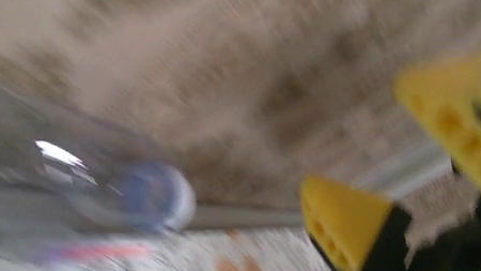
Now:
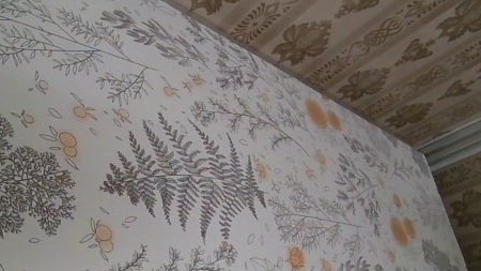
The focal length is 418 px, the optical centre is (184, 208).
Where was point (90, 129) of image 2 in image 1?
out of view
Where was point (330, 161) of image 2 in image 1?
out of view
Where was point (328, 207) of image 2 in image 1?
out of view
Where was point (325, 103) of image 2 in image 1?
[236, 246]
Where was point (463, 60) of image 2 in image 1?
[379, 134]
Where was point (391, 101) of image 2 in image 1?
[294, 187]
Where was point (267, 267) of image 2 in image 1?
out of view
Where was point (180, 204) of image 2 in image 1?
out of view
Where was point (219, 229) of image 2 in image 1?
out of view
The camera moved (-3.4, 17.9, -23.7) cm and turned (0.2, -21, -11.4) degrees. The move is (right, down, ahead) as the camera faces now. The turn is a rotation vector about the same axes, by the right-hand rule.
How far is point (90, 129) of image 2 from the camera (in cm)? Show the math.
In image 1: out of view, so can't triangulate
Depth by eye ≈ 26.2 cm
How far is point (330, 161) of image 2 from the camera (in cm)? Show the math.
In image 1: out of view, so can't triangulate
Depth by eye ≈ 46.5 cm
